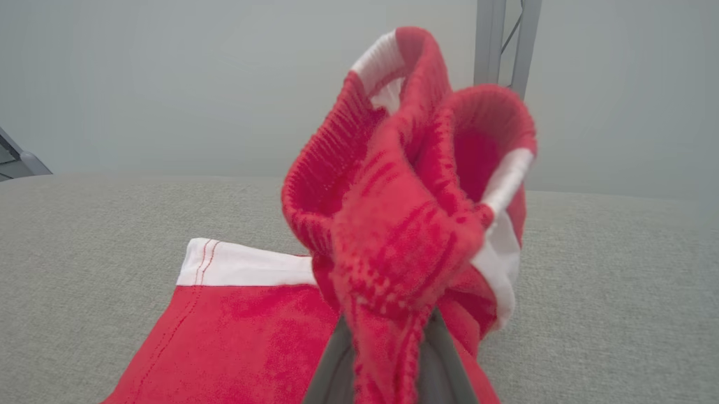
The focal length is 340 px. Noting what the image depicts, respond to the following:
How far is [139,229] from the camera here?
324 mm

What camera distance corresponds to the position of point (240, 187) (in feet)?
1.160

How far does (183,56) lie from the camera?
0.557m

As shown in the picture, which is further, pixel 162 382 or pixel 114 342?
pixel 114 342

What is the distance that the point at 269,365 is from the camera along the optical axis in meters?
0.178

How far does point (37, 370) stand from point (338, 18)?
0.459 meters

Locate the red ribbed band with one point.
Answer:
(400,190)

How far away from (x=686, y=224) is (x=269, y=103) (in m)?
0.534

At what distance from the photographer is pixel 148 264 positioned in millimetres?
279

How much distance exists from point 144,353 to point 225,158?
503mm

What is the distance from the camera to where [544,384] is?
0.502 feet

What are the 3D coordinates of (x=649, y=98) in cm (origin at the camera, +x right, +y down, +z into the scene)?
(37.0, -13.4, 42.0)

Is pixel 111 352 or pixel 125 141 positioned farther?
pixel 125 141

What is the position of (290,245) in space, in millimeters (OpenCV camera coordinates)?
(-52, 34, 263)

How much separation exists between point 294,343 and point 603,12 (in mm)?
475

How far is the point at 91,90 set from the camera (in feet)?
2.101

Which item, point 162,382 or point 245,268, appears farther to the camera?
point 245,268

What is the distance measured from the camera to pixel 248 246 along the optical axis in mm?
272
